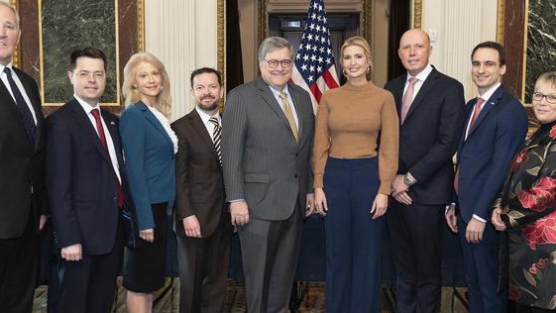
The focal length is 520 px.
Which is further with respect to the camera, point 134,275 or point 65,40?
point 65,40

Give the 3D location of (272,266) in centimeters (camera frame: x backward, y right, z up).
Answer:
(-262, -3, -56)

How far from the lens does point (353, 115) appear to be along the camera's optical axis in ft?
8.50

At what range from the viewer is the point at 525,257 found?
2.25 meters

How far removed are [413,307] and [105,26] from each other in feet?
13.9

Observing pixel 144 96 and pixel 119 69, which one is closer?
pixel 144 96

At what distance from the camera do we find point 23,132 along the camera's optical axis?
6.90 ft

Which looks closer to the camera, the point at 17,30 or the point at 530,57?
the point at 17,30

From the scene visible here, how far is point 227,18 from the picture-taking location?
5.81 m

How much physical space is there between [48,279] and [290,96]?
143 cm

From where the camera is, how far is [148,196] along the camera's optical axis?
2.41m

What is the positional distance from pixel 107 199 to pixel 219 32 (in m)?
3.66

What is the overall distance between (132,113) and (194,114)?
0.32 meters

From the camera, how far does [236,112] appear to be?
2.51 m

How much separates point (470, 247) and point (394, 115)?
764mm

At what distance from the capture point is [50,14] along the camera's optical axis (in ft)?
17.8

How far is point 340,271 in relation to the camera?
2710 mm

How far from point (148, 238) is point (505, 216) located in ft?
5.33

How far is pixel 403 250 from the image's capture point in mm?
2812

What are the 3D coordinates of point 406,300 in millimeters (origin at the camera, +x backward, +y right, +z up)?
(-2807, 696, -779)

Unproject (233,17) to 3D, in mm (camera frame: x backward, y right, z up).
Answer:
(-6118, -525, 1642)
